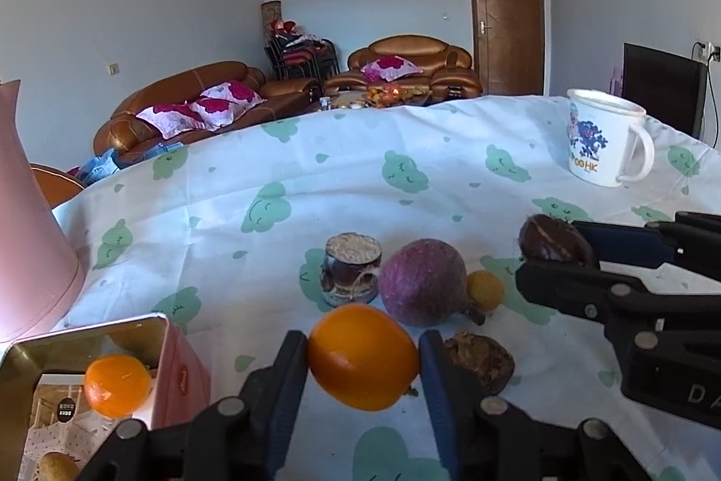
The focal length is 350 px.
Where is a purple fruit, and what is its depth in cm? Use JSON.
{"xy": [422, 282], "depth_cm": 17.3}
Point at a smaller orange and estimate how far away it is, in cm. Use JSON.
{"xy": [364, 359], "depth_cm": 10.5}
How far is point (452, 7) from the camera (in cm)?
323.7
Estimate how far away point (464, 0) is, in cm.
315.4
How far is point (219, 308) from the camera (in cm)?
22.3
